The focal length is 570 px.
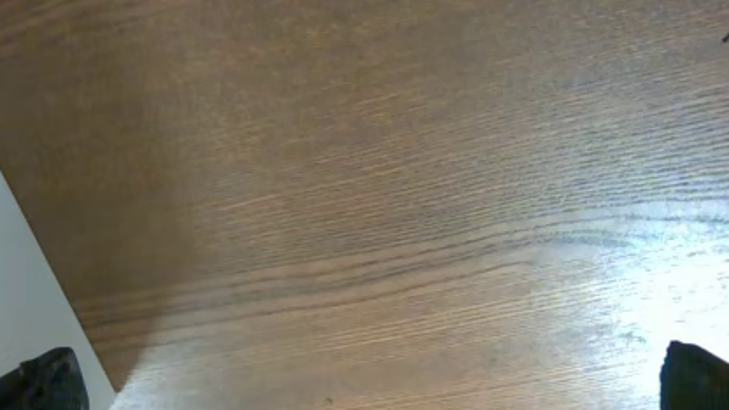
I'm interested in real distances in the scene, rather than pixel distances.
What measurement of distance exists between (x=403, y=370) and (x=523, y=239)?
101 millimetres

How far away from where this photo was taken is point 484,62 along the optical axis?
0.842ft

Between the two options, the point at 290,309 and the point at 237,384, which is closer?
the point at 290,309

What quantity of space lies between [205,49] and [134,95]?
43 millimetres

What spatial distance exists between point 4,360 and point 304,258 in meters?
0.145

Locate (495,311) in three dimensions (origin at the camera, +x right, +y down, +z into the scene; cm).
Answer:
(6.9, 5.6, 30.7)

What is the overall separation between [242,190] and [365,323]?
9.8 cm

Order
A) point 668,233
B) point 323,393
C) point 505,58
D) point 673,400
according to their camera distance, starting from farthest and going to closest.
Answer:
point 323,393
point 668,233
point 505,58
point 673,400

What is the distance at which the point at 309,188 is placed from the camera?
0.284 metres

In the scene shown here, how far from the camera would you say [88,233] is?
29.9cm

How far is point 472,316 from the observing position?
309 mm

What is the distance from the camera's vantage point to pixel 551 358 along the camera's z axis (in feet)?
1.041

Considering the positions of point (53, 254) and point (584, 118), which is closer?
point (584, 118)

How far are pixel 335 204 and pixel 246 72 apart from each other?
0.254ft

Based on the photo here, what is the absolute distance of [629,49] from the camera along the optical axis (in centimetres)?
25.2

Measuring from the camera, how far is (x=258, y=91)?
0.266 metres

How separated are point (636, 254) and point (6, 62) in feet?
1.066

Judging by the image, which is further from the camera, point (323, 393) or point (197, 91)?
point (323, 393)

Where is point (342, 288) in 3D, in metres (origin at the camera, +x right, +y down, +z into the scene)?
(-0.012, 0.044, 0.305)

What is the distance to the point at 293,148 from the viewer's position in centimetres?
27.6

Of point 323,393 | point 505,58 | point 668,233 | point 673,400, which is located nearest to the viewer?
point 673,400

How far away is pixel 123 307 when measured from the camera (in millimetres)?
316

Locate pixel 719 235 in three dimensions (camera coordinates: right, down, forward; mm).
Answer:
(177, 15, 285)
